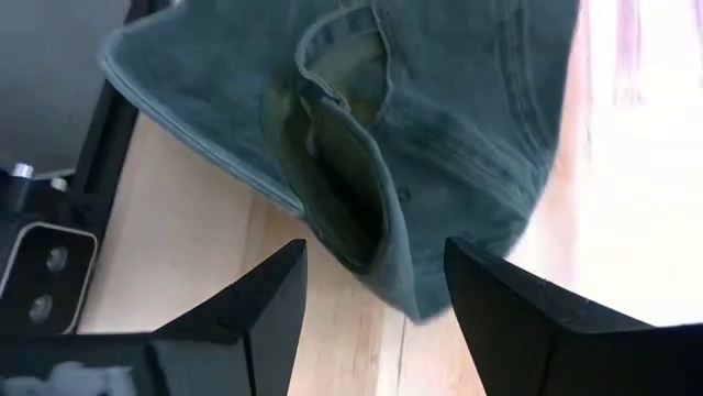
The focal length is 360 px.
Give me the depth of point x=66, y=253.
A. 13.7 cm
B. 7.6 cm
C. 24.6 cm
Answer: A.
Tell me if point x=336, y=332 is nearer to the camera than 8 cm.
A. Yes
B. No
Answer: B.
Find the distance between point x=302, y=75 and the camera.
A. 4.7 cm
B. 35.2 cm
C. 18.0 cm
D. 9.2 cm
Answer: C.
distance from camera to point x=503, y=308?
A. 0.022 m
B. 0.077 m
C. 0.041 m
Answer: B.
